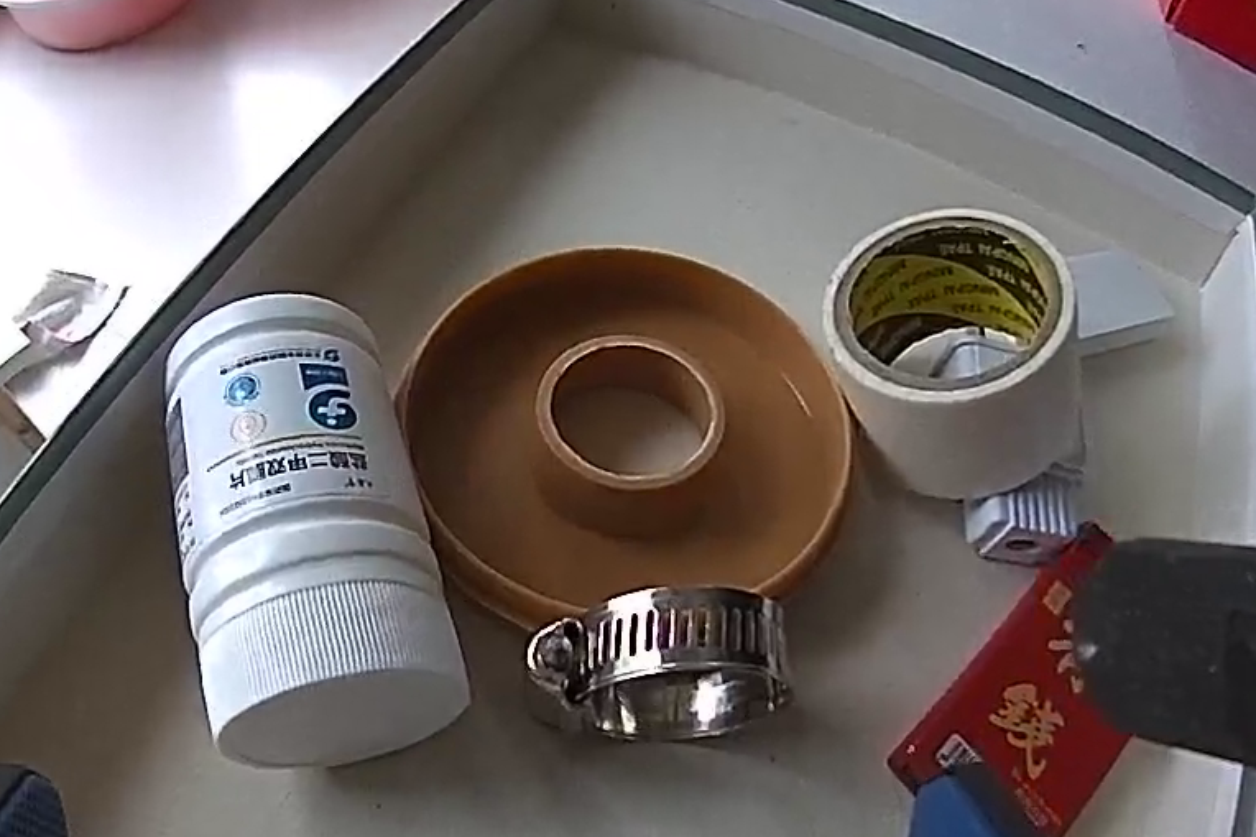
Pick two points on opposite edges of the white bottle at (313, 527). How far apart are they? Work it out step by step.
Physical size ≈ 3.7 cm
Opposite edges: (180, 554), (420, 506)
Size in the image = sqrt((420 - 180)^2 + (554 - 506)^2) = 245 px
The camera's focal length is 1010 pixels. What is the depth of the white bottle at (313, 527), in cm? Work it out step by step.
Depth = focal length * physical size / size in the image = 1010 * 3.7 / 245 = 15.3 cm
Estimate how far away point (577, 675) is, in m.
0.142
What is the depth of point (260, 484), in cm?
14.4
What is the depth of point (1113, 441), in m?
0.198
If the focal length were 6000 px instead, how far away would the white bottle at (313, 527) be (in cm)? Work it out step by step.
Depth = focal length * physical size / size in the image = 6000 * 3.7 / 245 = 90.6 cm
